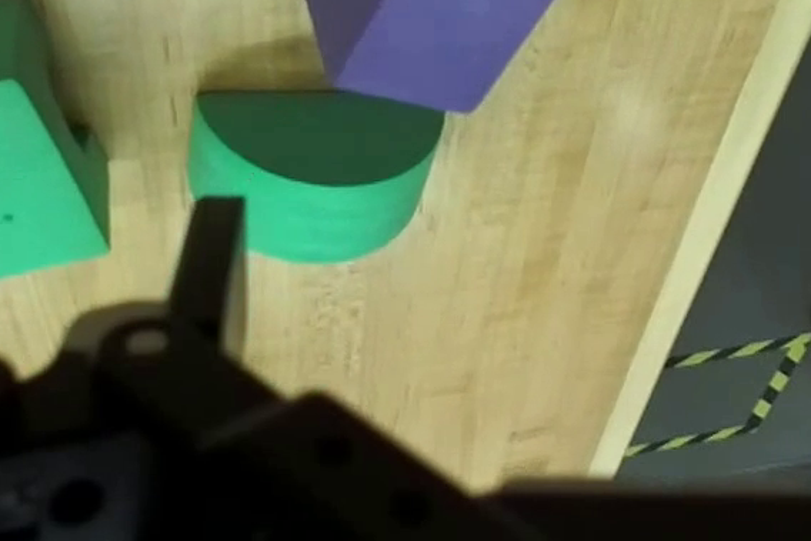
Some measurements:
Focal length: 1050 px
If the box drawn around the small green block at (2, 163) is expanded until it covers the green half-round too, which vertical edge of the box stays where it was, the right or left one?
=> left
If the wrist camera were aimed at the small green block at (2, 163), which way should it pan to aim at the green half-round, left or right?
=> right
